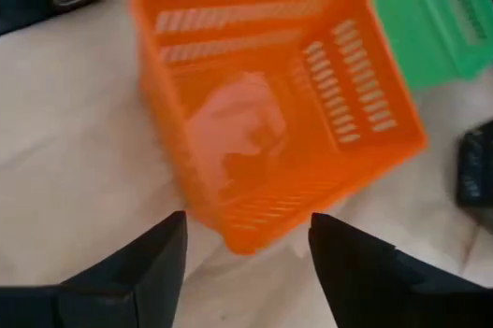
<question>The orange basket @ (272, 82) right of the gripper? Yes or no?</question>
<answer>Yes.</answer>
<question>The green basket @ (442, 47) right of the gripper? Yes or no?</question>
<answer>Yes.</answer>
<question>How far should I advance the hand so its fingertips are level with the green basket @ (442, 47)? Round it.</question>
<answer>15 centimeters.</answer>
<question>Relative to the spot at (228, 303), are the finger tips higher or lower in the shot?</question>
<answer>Higher.</answer>
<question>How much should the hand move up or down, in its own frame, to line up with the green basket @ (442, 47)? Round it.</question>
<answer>Up: 6 centimeters.</answer>
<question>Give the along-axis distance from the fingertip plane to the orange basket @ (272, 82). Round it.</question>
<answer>12 centimeters.</answer>
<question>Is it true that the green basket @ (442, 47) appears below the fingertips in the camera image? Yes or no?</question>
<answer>No.</answer>
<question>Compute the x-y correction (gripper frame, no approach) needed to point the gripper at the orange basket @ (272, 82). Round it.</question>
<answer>Right: 2 centimeters / up: 4 centimeters.</answer>
